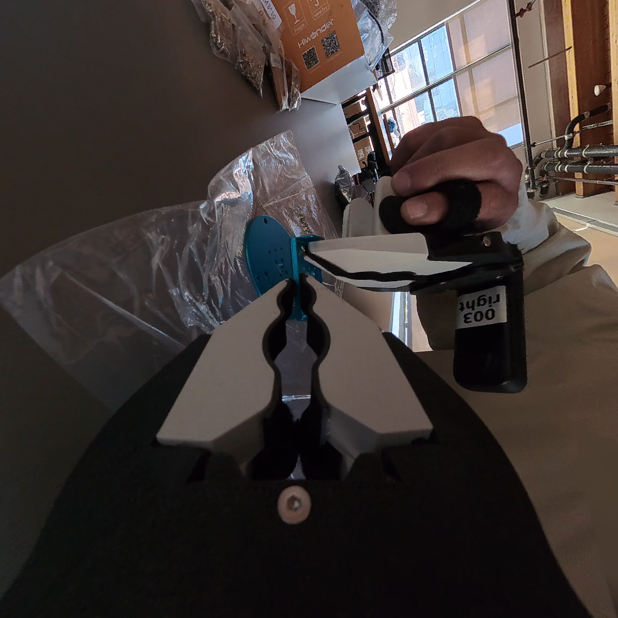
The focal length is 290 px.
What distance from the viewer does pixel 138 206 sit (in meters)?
0.116

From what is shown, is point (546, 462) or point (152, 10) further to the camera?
point (546, 462)

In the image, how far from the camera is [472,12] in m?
4.622

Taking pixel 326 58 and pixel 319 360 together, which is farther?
pixel 326 58

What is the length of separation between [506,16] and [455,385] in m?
6.925

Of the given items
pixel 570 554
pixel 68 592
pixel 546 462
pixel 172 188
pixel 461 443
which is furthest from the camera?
pixel 546 462

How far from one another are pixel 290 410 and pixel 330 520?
0.141 meters

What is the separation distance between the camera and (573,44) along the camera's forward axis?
3.889 m

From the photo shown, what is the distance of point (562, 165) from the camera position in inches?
166.57

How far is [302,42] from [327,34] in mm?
28

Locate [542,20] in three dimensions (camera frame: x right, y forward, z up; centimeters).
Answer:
(341.4, 426.4, 423.6)

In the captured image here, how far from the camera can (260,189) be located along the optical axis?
215 mm

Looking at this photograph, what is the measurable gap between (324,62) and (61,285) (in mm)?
363

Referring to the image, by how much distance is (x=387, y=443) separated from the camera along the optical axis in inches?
2.54

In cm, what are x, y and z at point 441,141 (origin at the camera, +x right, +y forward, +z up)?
(8.1, 17.6, 10.2)

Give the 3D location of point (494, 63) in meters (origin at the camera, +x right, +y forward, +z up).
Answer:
(3.094, 4.840, 4.101)

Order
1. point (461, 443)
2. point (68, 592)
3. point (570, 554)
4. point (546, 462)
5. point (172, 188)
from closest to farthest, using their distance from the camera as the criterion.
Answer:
1. point (68, 592)
2. point (461, 443)
3. point (172, 188)
4. point (570, 554)
5. point (546, 462)

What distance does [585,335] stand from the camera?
0.925 ft

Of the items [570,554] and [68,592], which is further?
[570,554]

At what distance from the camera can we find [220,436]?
64 mm

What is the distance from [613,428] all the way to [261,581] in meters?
0.318

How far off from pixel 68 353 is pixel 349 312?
0.091m
